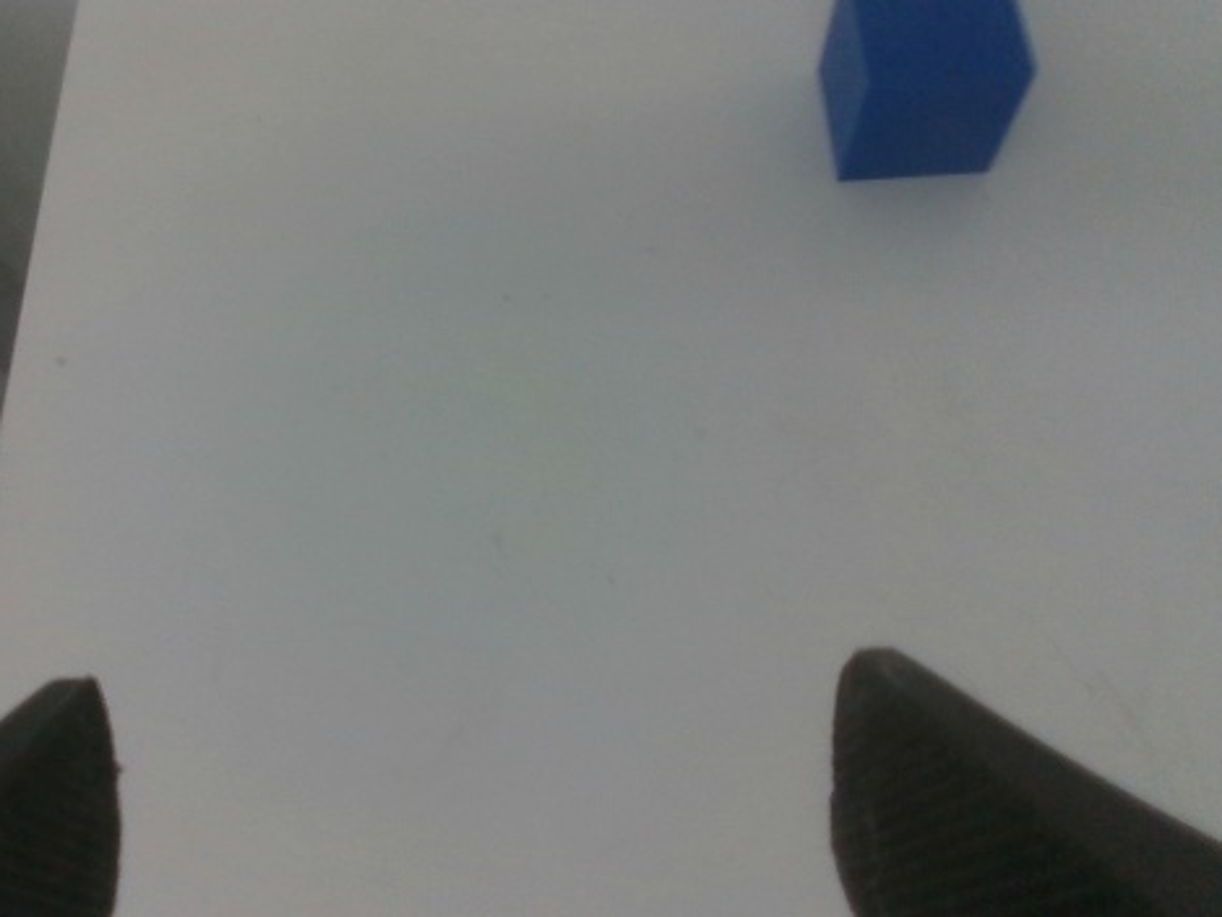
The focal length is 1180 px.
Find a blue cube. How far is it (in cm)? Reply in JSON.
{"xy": [926, 76], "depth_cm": 36.0}
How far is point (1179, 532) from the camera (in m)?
0.345
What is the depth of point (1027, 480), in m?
0.357
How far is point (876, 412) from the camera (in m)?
0.372
